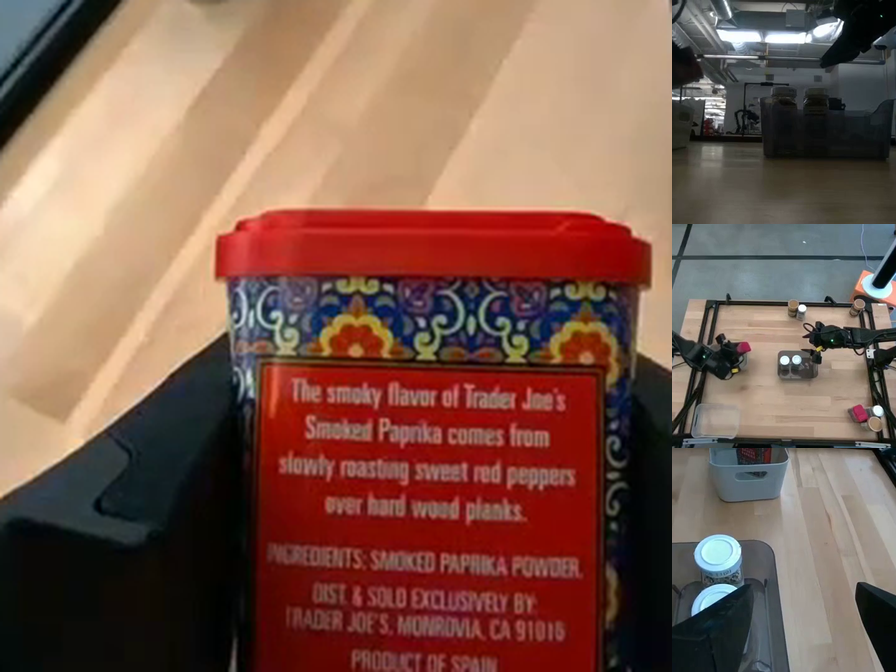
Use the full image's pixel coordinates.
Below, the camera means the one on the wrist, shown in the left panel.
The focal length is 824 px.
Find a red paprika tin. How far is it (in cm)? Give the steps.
Pixel: (432, 442)
Edges: (246, 444), (627, 444)
Size in pixels = 627 - 246 = 381 px
Physical size: about 3.6 cm
Depth = focal length * physical size / size in pixels = 824 * 3.6 / 381 = 7.8 cm
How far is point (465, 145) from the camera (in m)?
0.347
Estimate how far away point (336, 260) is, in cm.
8.2
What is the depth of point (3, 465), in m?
0.331
